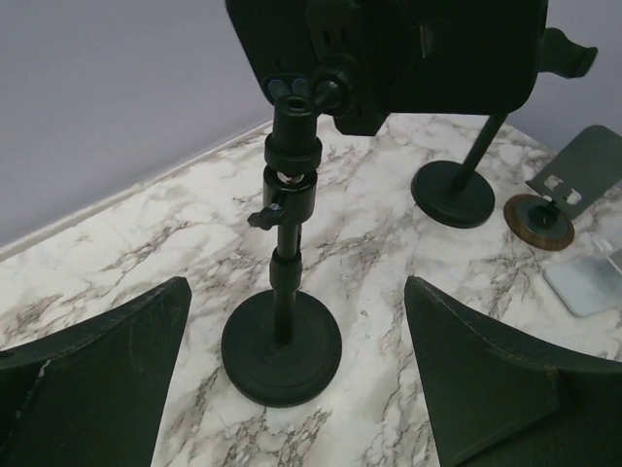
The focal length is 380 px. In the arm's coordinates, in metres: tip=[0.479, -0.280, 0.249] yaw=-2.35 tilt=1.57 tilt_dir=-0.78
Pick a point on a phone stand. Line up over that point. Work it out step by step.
Phone stand: pixel (586, 167)
Where the gripper would land: (275, 430)
Gap right in the image ≈ 0.338 m
Gap up in the image ≈ 0.260 m
Image right, in the arm's axes = (cos(yaw), sin(yaw)) = (cos(-2.35), sin(-2.35)) = (-0.703, -0.711)
Image up, in the arm's axes = (-sin(yaw), cos(yaw)) = (0.711, -0.703)
Move = gap right * image right + gap up * image up = 0.338 * (-0.703, -0.711) + 0.260 * (0.711, -0.703) = (-0.053, -0.423) m
Goal = tip + move = (0.479, -0.280) + (-0.053, -0.423) = (0.426, -0.703) m
Length of the move = sqrt((-0.053)^2 + (-0.423)^2) = 0.426 m
Lined up already (within 0.02 m)? 0.426 >= 0.02, so no
